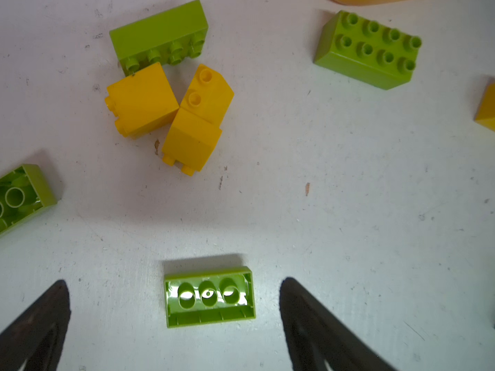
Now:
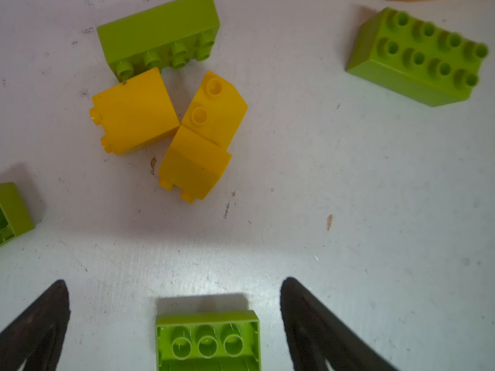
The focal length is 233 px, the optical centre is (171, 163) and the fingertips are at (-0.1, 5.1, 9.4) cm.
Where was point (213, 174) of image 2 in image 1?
[208, 146]
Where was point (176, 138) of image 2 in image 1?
[176, 118]
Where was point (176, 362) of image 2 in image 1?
[182, 313]
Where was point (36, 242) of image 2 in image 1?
[58, 217]
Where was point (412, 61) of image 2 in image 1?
[363, 52]
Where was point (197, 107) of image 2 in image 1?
[192, 93]
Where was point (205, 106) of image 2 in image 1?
[199, 92]
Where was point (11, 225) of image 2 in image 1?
[40, 197]
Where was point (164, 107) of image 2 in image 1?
[166, 94]
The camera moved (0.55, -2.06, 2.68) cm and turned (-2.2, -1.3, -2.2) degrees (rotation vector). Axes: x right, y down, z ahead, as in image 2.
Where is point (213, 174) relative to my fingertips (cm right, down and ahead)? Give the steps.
Match in image 1: (208, 146)
Lens distortion: small, but non-square pixels can throw off triangulation
Depth by eye ≈ 12.5 cm
Right of the camera = (x − centre x) × depth ÷ focal length = (213 − 171) × 12.5 ÷ 233 = 2.3 cm
Down from the camera = (y − centre y) × depth ÷ focal length = (174 − 163) × 12.5 ÷ 233 = 0.6 cm
Offset = (right, down, depth) − fingertips = (2.3, 0.6, 12.5) − (-0.1, 5.1, 9.4) = (2.4, -4.5, 3.1) cm
Would the fingertips close on that exact spot? no
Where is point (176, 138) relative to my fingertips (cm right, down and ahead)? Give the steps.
Match in image 1: (176, 118)
Lens distortion: small
Without the rotation = (176, 118) rotated by (2.2, 1.3, 2.2) degrees = (183, 109)
Disparity in y = 109 − 138 = -29 px
Pixels from centre = 109 − 163 = -54 px
Depth = (focal length × move down − pixels from centre × move ahead) ÷ disparity = (233 × (-2.06) − (-54) × 2.68) ÷ (-29) = (-479.98 − (-144.72)) ÷ (-29) = -335.26 ÷ (-29) = 11.6 cm
Right of the camera = (x − centre x) × depth ÷ focal length = (176 − 171) × 11.6 ÷ 233 = 0.2 cm
Down from the camera = (y − centre y) × depth ÷ focal length = (138 − 163) × 11.6 ÷ 233 = -1.2 cm
Offset = (right, down, depth) − fingertips = (0.2, -1.2, 11.6) − (-0.1, 5.1, 9.4) = (0.3, -6.3, 2.2) cm
Would the fingertips close on that exact spot? no
